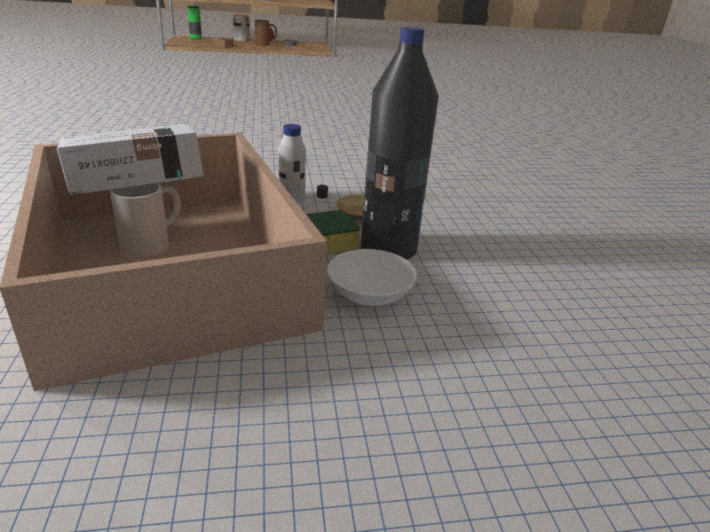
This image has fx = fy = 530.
Question: How far is the bowl at (371, 276) from where the picture was taken, in centimetres?
Answer: 72.4 centimeters

Question: Which has more distance from the camera: the surface at (703, 224) or the box at (130, 158)?
Answer: the surface at (703, 224)

Question: Could you estimate how far the bottle at (399, 149) is from the camera, in centimetres?
Answer: 69.1 centimeters

Question: distance camera the mug at (143, 218)
(in centimetres)
Answer: 71.1 centimeters

Question: Estimate, in the real 3D scene, the distance from the mug at (143, 218) to the bottle at (399, 149). (in centimetres)
Answer: 35.6 centimeters

